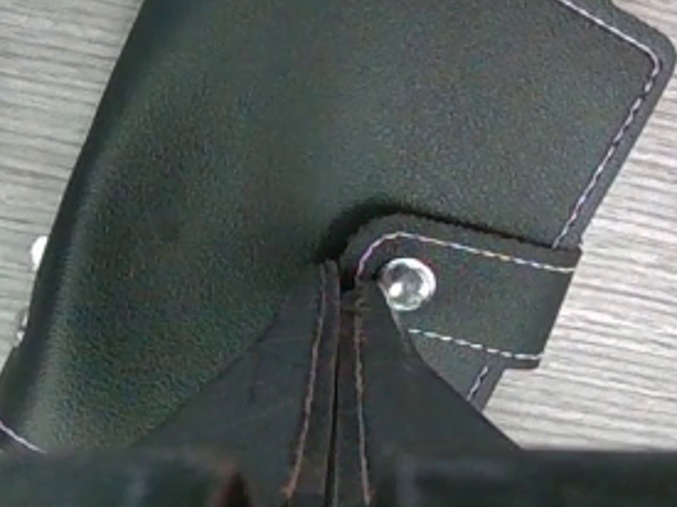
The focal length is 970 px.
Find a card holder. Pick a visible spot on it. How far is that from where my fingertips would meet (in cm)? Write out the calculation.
Where the fingertips would meet: at (337, 300), depth ≈ 14.9 cm
Card holder: at (355, 79), depth ≈ 15.0 cm
Ahead = object depth − fingertip depth = 15.0 − 14.9 = 0.1 cm
Right of the fingertips ≈ 0.3 cm
Down from the fingertips ≈ -3.4 cm
Straight-line distance = √(ahead² + right² + down²) = √(0.1² + 0.3² + (-3.4)²) = 3.4 cm
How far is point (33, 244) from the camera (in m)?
0.163
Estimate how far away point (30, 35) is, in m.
0.157
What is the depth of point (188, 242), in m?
0.151
